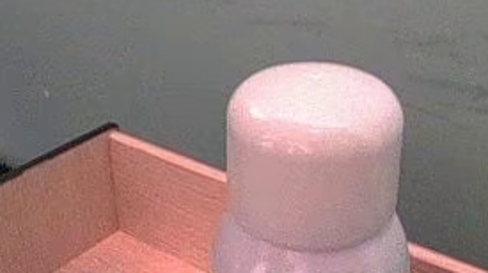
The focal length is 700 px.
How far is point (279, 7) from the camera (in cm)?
34.6
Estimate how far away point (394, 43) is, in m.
0.314
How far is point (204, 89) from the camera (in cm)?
39.9
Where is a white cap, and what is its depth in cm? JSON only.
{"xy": [311, 126], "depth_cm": 11.5}
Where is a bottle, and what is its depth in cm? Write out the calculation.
Position in the image: (311, 250)
Opposite edges: (213, 267), (407, 267)
Span in the image = 407 − 213 = 194 px
Actual span ≈ 3.7 cm
Distance from the camera = focal length × actual span ÷ span in the image = 700 × 3.7 ÷ 194 = 13.4 cm
